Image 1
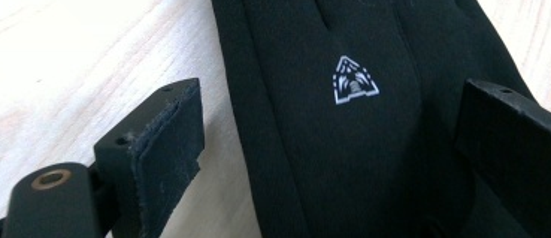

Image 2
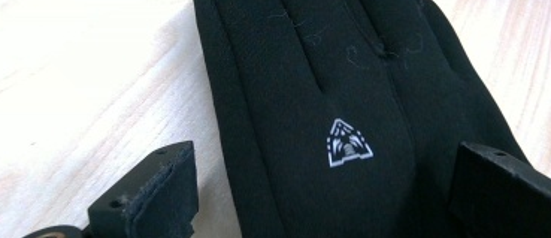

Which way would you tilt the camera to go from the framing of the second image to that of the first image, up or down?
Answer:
down
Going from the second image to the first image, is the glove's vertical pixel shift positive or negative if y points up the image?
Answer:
positive
